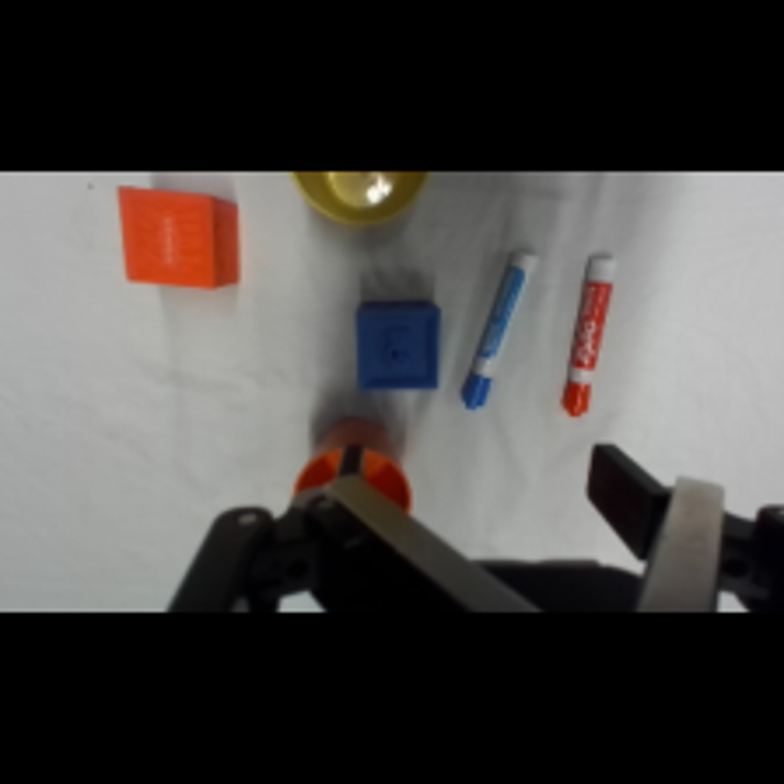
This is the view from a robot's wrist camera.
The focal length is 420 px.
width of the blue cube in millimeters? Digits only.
54
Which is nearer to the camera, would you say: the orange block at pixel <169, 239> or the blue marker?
orange block
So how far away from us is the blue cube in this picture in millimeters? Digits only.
295
